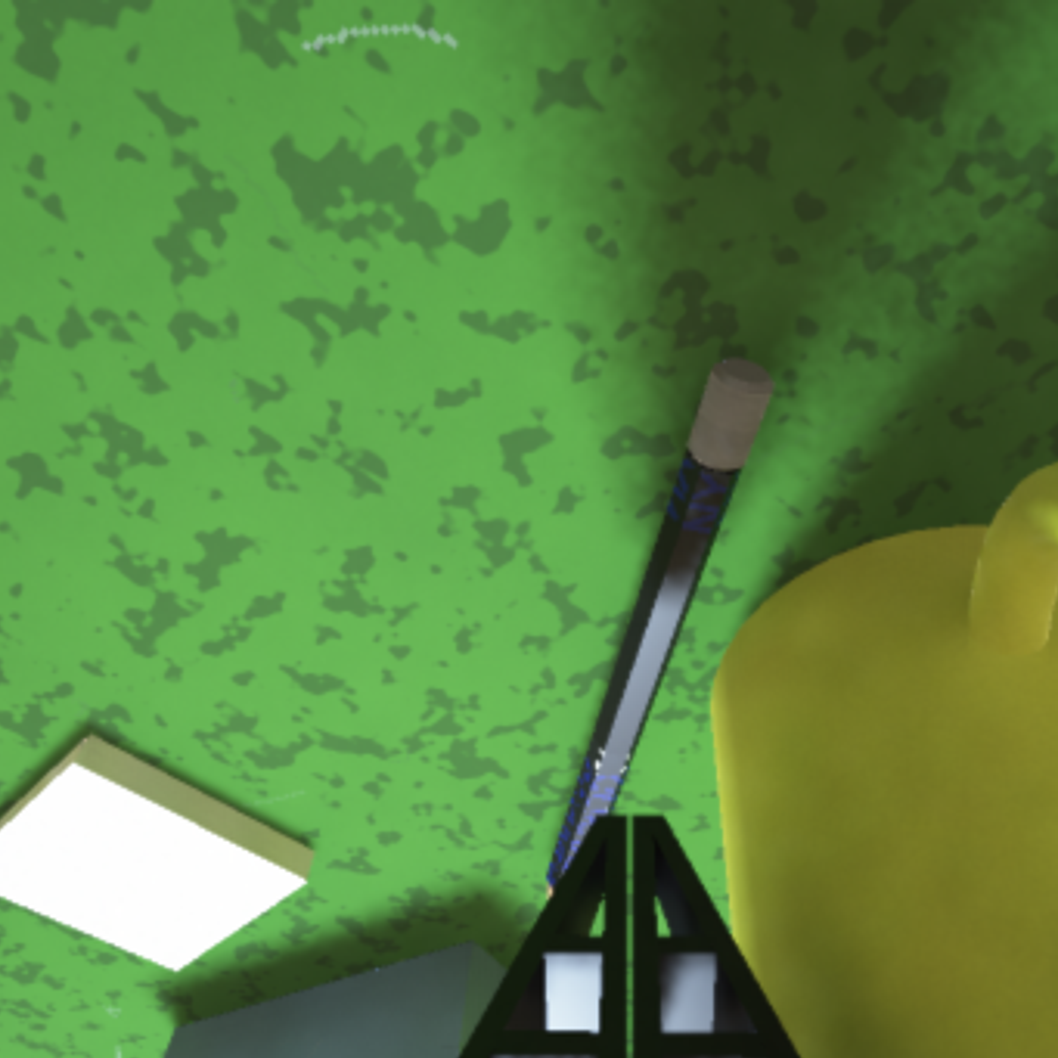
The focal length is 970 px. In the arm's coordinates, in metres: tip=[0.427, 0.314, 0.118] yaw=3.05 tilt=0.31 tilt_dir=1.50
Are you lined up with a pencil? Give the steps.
Pencil: at (668, 591)
Going straight down, the gripper lands at: (629, 666)
Offset right in the image ~ 0.006 m
Offset up in the image ~ 0.017 m
Image right, in the arm's axes = (cos(yaw), sin(yaw)) = (cos(3.05), sin(3.05)) = (-0.996, 0.091)
Image up, in the arm's axes = (-sin(yaw), cos(yaw)) = (-0.091, -0.996)
Move = offset right * image right + offset up * image up = 0.006 * (-0.996, 0.091) + 0.017 * (-0.091, -0.996) = (-0.008, -0.016) m
Target = tip + move = (0.427, 0.314) + (-0.008, -0.016) = (0.419, 0.298) m
Distance to move = sqrt((-0.008)**2 + (-0.016)**2) = 0.018 m
Lined up (within 0.02 m)? 0.018 < 0.02, so yes
